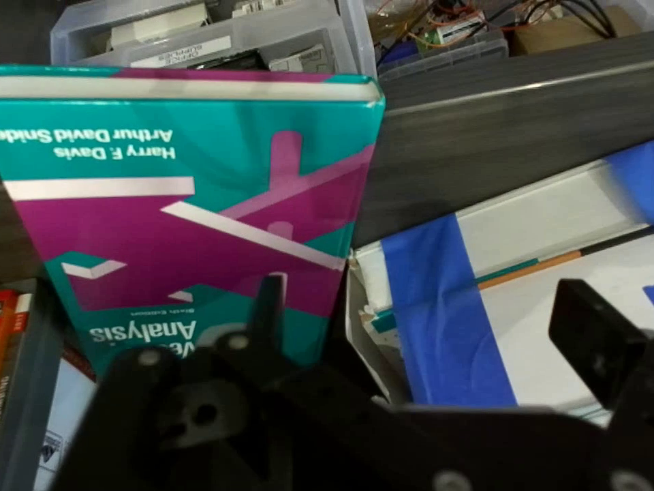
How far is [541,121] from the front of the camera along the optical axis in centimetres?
25.7

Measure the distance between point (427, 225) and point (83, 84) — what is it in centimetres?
19.4

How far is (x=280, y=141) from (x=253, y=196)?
3.3 cm

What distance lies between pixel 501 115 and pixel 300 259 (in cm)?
12.6

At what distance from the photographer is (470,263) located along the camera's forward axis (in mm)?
274

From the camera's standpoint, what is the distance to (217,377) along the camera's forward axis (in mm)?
112

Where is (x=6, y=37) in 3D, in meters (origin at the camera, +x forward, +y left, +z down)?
(0.438, 0.280, -0.181)

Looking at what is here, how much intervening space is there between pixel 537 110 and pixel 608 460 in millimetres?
215

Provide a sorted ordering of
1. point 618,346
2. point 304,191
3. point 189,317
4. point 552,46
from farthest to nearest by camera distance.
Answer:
point 552,46
point 189,317
point 304,191
point 618,346

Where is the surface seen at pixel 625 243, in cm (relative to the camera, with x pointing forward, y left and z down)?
(25.1, -15.0, -0.1)

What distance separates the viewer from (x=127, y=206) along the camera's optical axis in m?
0.22

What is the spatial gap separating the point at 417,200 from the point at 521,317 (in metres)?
0.09

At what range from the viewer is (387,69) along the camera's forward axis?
48.9 cm

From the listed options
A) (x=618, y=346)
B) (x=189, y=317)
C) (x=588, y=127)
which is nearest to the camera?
(x=618, y=346)

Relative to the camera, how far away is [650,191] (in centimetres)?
25.4

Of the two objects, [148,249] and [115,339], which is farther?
[115,339]

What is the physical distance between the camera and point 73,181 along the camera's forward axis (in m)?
0.21

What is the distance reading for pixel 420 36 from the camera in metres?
0.47

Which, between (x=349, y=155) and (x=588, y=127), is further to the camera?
(x=588, y=127)

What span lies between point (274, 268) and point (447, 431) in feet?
0.61

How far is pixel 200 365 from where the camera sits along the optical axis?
114mm

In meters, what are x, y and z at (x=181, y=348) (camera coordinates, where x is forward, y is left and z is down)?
(0.319, 0.093, 0.066)

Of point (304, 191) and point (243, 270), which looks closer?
point (304, 191)
